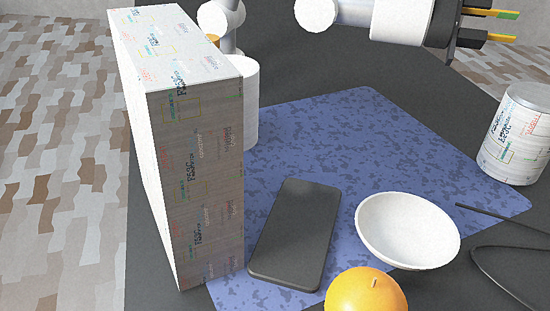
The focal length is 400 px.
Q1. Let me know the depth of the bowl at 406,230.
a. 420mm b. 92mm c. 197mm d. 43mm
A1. a.

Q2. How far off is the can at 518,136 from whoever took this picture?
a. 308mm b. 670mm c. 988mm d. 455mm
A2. d.

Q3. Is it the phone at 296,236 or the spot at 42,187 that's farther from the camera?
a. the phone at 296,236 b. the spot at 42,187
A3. b.

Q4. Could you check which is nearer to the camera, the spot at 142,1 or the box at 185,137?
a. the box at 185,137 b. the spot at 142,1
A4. a.

